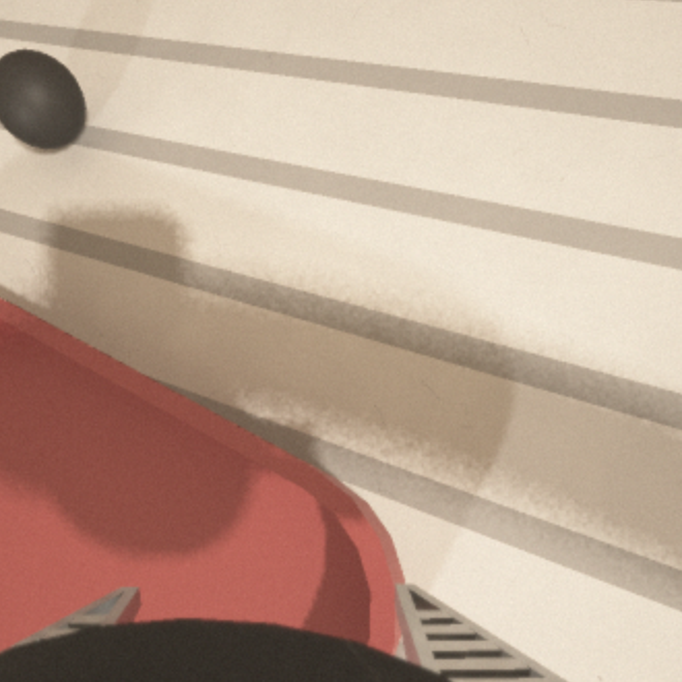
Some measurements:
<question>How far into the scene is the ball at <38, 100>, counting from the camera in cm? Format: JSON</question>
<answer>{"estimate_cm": 25.2}</answer>
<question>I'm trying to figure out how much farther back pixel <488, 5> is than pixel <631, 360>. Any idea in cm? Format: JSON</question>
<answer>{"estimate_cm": 6.6}</answer>
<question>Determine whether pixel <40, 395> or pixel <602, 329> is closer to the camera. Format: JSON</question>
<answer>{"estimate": "pixel <602, 329>"}</answer>
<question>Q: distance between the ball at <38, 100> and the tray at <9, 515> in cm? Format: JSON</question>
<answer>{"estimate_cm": 19.0}</answer>
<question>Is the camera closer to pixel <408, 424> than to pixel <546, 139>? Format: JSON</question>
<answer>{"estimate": true}</answer>
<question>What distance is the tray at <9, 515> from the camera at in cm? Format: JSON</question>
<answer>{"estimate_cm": 21.7}</answer>
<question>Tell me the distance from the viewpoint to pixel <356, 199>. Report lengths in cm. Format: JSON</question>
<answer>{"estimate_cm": 23.8}</answer>
